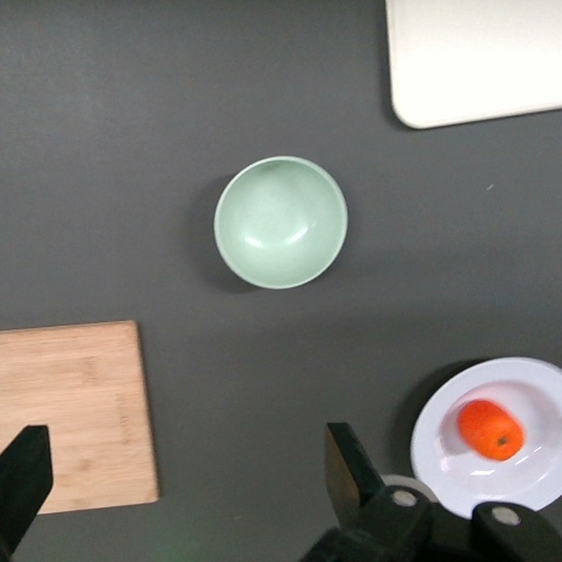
Operator: Exceeds 9 cm in width: the mint-green bowl?
Robot: Yep
Operator: The orange is how far from the camera? Give it in cm.
Robot: The orange sits 55.1 cm from the camera.
Operator: If you stretched a string from the pale plate at (539, 393) straight to the mint-green bowl at (281, 211), how long would it be? Give it in cm.
Robot: Measured in 3D, the distance from the pale plate at (539, 393) to the mint-green bowl at (281, 211) is 39.8 cm.
